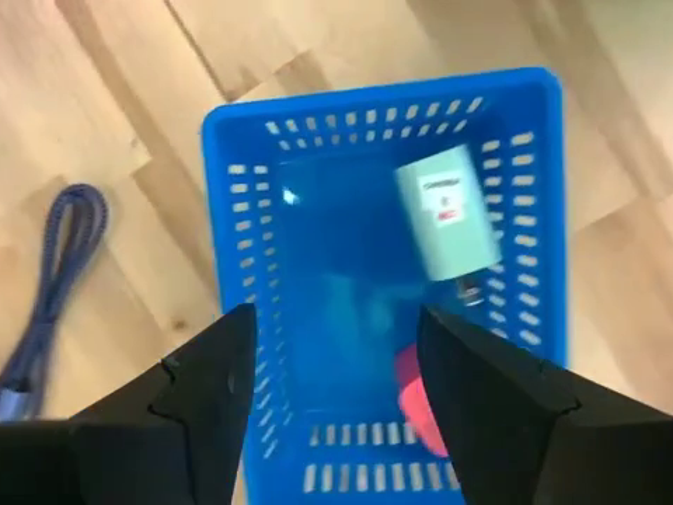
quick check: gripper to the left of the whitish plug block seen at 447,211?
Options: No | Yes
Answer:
Yes
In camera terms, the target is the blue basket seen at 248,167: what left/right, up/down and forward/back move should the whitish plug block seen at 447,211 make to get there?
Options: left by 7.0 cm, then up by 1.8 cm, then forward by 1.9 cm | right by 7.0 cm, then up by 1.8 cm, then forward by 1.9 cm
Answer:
left by 7.0 cm, then up by 1.8 cm, then forward by 1.9 cm
